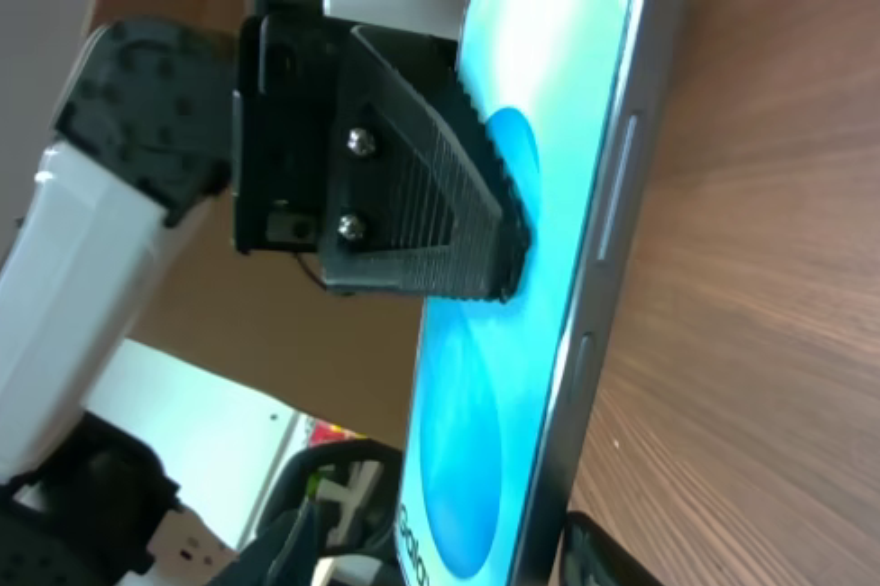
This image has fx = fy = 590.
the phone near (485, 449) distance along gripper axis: 2.4 centimeters
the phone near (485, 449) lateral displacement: right by 1.0 centimeters
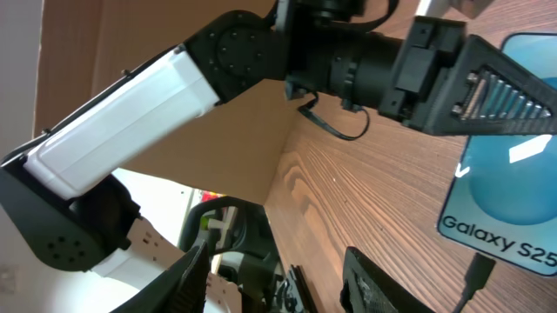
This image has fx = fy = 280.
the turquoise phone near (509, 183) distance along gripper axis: 8.7 centimeters
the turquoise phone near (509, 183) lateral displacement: right by 15.1 centimeters
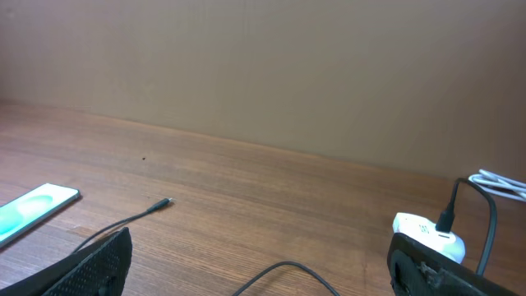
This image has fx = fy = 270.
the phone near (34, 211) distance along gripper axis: 22.3 centimeters
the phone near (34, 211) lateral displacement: left by 31.6 centimeters
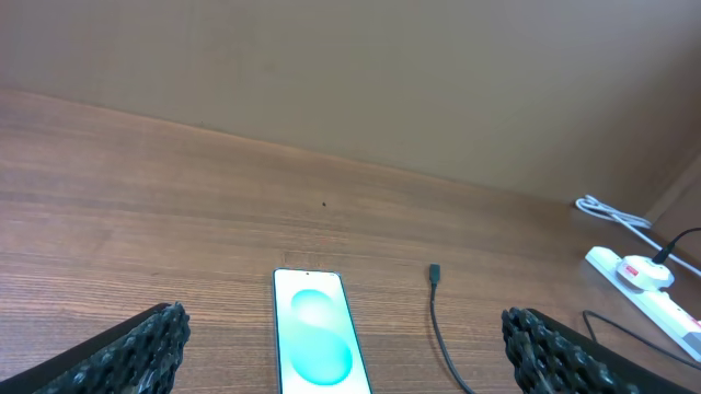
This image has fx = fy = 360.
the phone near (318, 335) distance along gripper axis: 14.5 centimeters
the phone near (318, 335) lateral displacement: left by 2.7 centimeters
